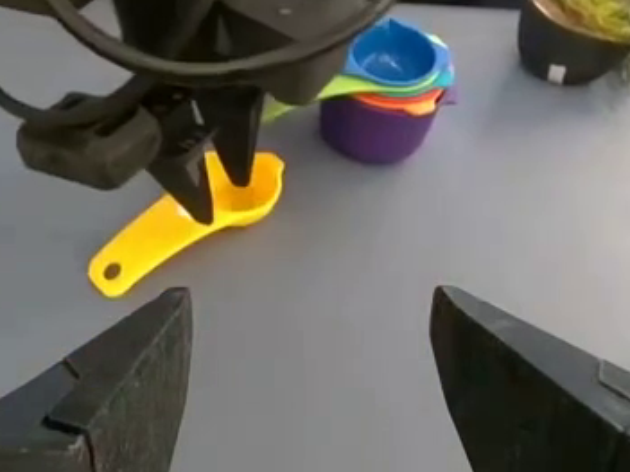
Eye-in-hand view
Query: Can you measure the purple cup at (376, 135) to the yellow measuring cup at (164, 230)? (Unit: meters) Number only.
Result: 0.156
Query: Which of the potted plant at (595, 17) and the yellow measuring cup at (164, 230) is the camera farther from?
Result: potted plant
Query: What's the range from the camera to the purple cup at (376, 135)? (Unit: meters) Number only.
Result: 0.391
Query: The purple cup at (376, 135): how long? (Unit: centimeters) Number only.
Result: 6.9
